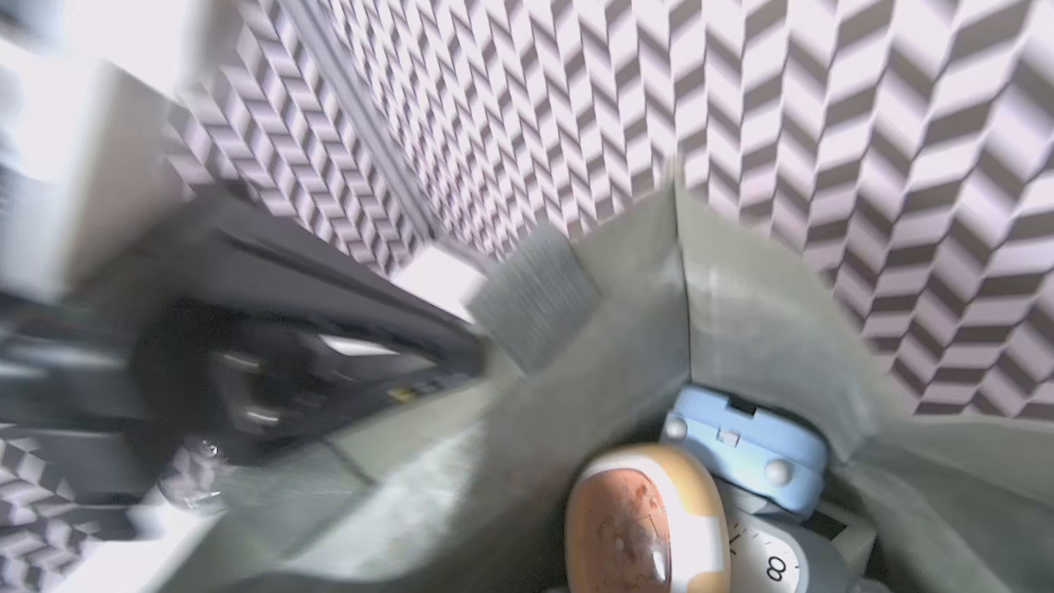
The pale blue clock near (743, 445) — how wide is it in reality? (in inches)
Looks like 1.2 in.
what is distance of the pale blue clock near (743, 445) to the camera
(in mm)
Maybe 196 mm.
